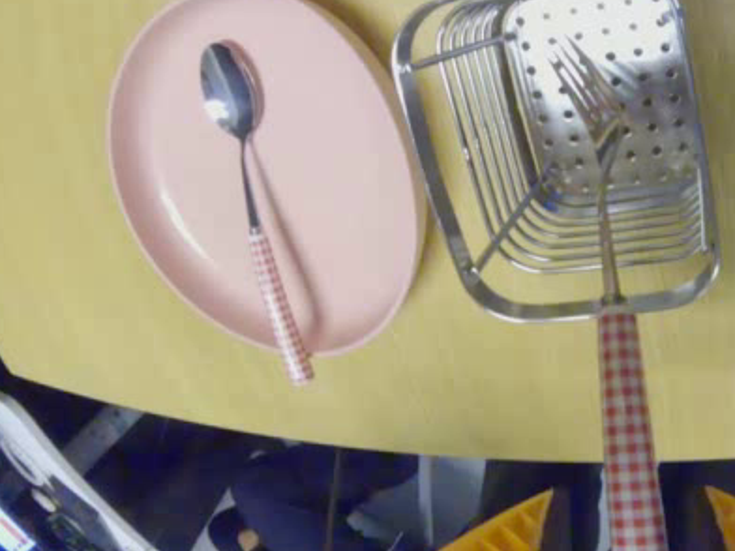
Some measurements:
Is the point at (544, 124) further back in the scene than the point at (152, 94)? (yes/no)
no

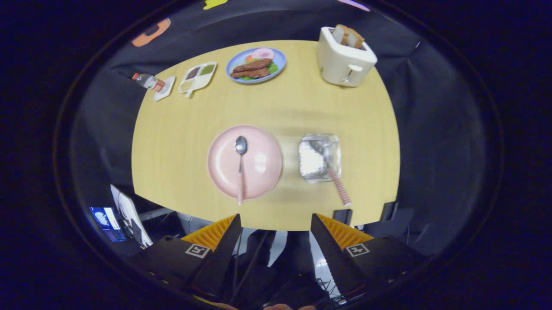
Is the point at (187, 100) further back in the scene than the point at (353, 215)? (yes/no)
yes

